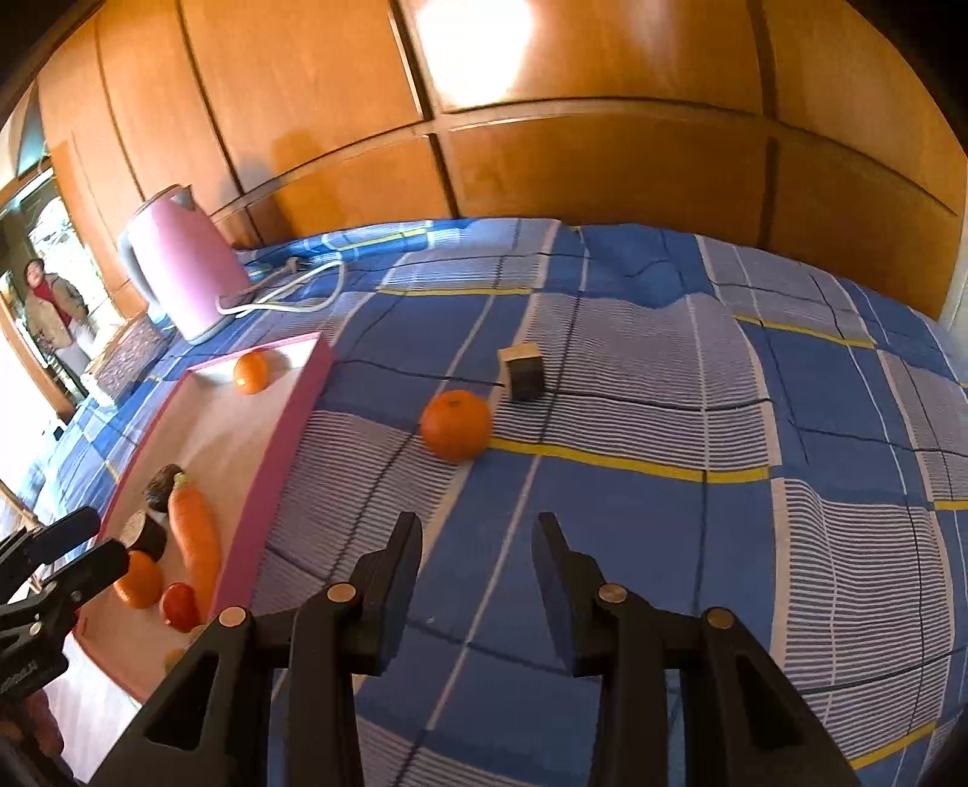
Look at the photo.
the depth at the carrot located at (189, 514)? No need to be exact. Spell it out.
Seven inches.
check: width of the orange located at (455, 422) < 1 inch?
No.
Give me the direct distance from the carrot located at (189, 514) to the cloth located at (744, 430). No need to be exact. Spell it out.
Thirteen inches.
